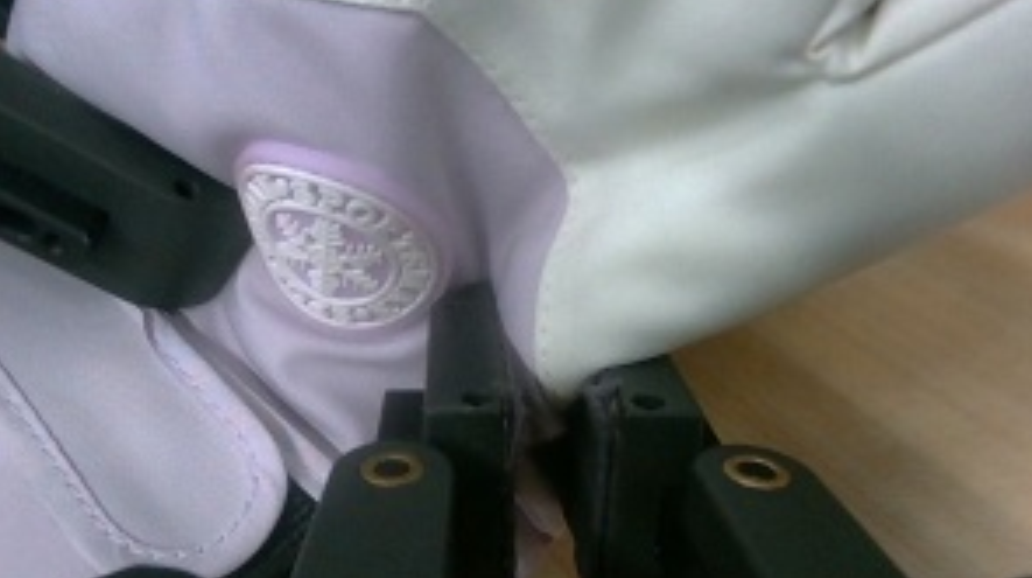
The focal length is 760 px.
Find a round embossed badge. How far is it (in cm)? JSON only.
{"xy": [348, 257], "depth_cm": 8.3}
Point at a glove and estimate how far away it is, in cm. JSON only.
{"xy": [627, 110], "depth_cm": 7.4}
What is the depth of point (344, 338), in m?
0.089
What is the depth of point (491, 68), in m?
0.073
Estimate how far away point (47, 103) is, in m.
0.082
